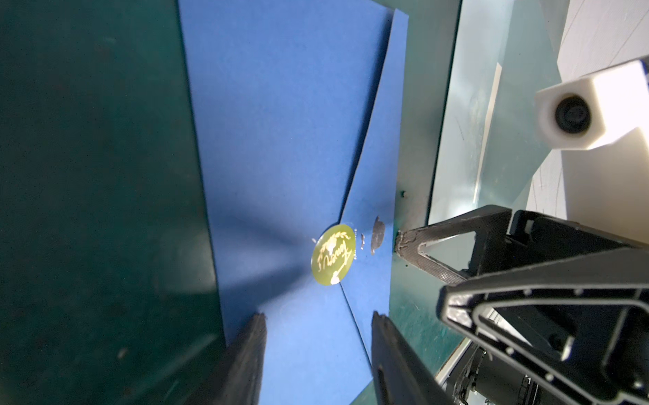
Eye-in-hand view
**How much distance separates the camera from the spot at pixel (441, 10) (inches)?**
5.7 inches

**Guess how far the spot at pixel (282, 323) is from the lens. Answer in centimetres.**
10.5 centimetres

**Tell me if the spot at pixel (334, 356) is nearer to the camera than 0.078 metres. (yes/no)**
no

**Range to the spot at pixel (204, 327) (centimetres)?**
8.2 centimetres

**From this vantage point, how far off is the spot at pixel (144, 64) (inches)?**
2.3 inches

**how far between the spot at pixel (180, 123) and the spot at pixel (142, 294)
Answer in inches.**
1.9 inches

